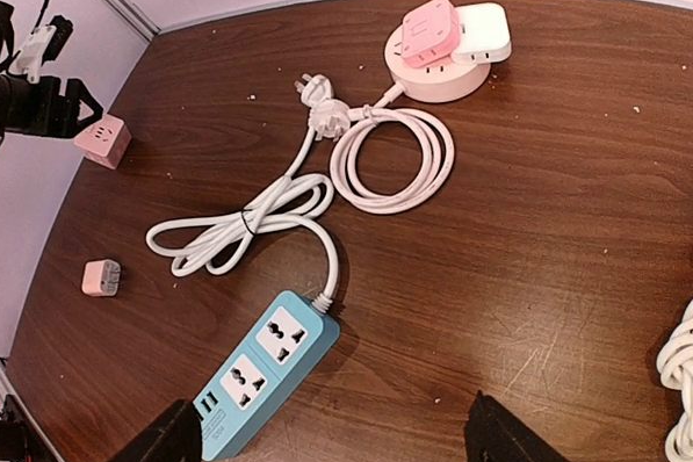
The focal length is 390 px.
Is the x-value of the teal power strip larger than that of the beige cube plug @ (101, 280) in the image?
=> yes
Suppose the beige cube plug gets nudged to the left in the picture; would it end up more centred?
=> no
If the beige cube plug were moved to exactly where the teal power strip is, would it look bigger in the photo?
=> yes
